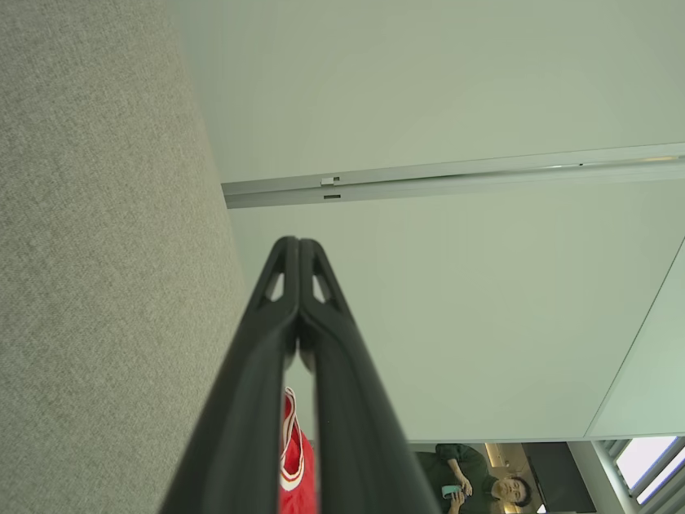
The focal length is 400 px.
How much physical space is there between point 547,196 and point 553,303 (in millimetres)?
299

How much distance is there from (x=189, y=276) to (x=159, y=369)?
8.2 cm

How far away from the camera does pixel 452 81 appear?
0.67 metres

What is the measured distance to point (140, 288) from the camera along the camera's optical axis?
0.785ft

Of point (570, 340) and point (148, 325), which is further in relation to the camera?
point (570, 340)

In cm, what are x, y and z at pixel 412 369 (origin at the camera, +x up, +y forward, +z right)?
(-30.0, 112.4, 18.0)

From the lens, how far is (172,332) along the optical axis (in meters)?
0.28

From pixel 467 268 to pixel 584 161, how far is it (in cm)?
30.0

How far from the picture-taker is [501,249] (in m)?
0.90

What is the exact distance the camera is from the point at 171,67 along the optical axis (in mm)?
302

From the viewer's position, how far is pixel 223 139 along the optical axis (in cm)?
69.9

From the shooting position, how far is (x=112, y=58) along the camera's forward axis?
0.703ft

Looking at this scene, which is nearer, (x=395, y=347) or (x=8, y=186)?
(x=8, y=186)

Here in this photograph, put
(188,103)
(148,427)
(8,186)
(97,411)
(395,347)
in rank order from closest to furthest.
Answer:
1. (8,186)
2. (97,411)
3. (148,427)
4. (188,103)
5. (395,347)

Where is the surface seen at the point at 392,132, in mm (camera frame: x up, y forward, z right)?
(222, 716, 87)

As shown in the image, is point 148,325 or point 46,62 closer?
point 46,62

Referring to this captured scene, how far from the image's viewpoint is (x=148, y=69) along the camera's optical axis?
10.18 inches

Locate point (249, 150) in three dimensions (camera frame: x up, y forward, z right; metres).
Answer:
(0.198, 0.716, -0.173)

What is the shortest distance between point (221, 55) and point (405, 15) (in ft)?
0.96

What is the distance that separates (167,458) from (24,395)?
5.61 inches

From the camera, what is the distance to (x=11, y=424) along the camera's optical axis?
144mm

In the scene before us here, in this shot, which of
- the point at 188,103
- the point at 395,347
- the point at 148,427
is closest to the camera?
the point at 148,427

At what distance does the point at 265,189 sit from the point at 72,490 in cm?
65.4
